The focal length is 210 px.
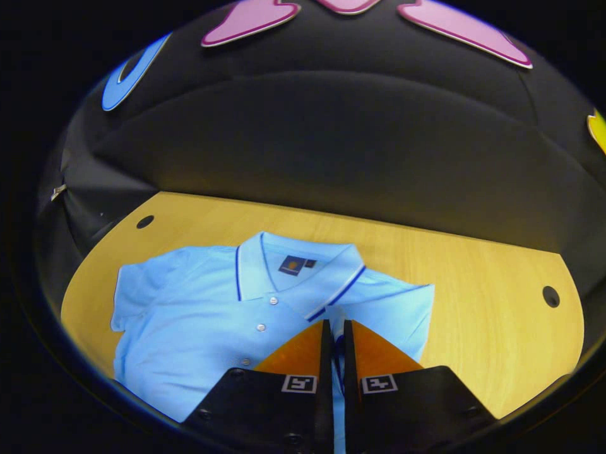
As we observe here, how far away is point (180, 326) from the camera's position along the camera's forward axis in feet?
0.61

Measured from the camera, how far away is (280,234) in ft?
1.04

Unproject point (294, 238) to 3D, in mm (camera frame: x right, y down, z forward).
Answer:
(-13, 20, 309)

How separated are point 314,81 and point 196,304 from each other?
1.029 ft

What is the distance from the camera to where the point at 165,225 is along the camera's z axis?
367 millimetres

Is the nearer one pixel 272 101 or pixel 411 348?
pixel 411 348

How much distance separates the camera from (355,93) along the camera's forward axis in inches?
6.02

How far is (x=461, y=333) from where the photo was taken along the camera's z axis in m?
0.14

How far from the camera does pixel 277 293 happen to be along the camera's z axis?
0.22 metres

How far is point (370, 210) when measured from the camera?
11.77 inches

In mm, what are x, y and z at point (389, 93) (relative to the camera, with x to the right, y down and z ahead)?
(75, -147, 140)

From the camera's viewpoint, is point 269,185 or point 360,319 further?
point 269,185

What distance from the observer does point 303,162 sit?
25.9 centimetres

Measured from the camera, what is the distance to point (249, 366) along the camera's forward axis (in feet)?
0.50

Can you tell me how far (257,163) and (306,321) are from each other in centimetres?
24.7

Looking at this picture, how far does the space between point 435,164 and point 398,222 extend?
13.8 centimetres

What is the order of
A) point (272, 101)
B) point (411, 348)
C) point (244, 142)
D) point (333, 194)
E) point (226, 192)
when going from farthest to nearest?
1. point (226, 192)
2. point (333, 194)
3. point (244, 142)
4. point (272, 101)
5. point (411, 348)

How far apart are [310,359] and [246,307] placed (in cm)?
15.4

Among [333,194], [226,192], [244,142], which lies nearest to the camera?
[244,142]

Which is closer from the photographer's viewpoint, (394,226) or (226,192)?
(394,226)

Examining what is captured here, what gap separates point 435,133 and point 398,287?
20.3cm

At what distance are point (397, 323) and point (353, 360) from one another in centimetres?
11.8

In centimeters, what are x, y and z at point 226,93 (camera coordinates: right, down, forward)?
(-10.3, -18.4, 18.5)
